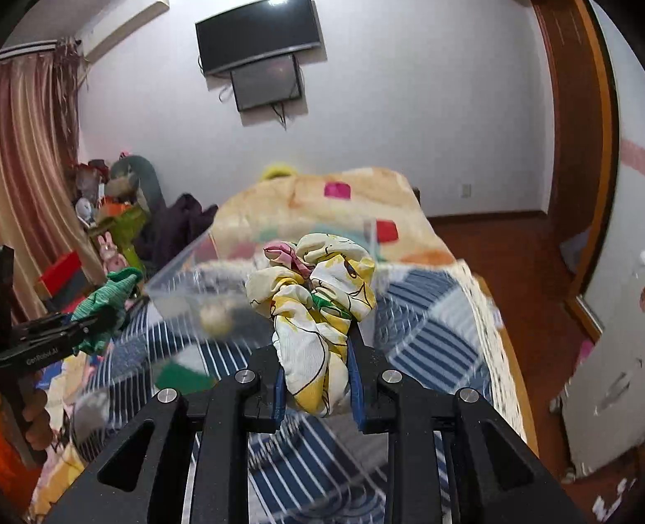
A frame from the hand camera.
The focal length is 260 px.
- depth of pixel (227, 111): 133 cm
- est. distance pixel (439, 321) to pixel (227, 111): 166 cm
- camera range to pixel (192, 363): 24 cm
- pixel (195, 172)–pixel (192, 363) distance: 167 cm
